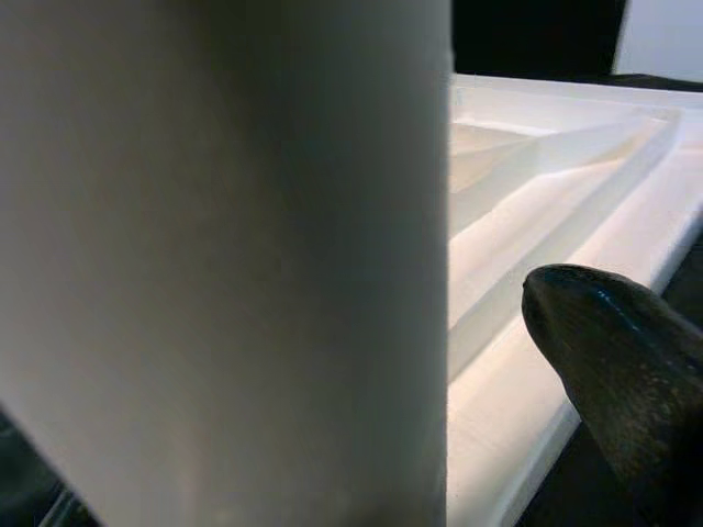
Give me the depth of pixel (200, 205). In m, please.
0.067 m.
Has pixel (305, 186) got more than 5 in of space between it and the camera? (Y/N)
N.
